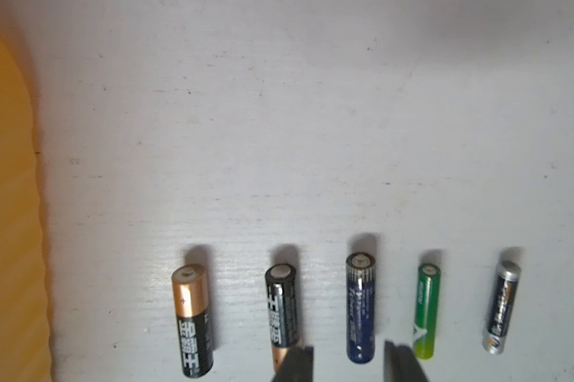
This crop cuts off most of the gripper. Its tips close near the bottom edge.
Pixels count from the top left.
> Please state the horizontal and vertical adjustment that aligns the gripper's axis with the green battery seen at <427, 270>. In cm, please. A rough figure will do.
right by 4 centimeters, then down by 4 centimeters
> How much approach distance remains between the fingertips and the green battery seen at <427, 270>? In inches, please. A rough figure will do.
3 inches
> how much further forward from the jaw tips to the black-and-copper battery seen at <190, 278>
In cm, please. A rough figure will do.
6 centimeters
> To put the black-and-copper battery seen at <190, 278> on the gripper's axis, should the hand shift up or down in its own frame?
down
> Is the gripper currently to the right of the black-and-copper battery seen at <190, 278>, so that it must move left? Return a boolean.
true
